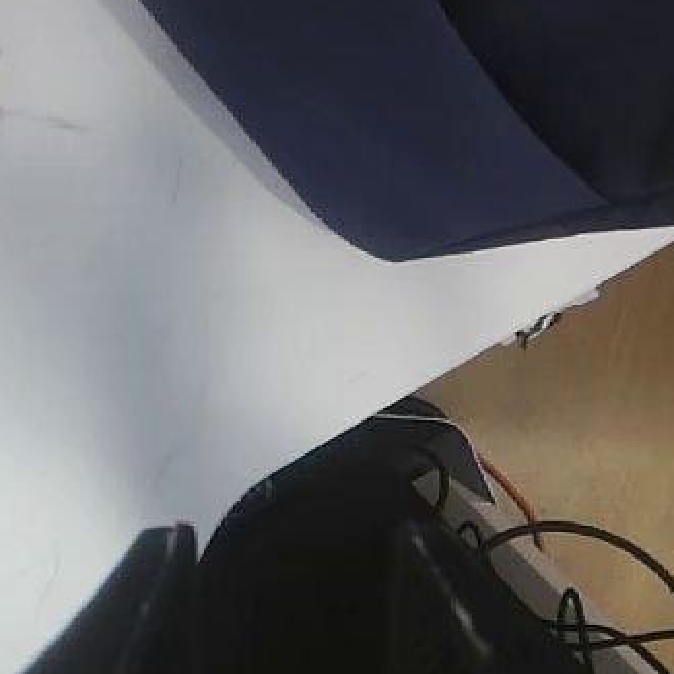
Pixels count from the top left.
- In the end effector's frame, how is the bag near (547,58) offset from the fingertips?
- Right 58 millimetres, up 48 millimetres and forward 139 millimetres.
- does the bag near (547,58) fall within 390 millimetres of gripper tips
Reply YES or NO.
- YES.
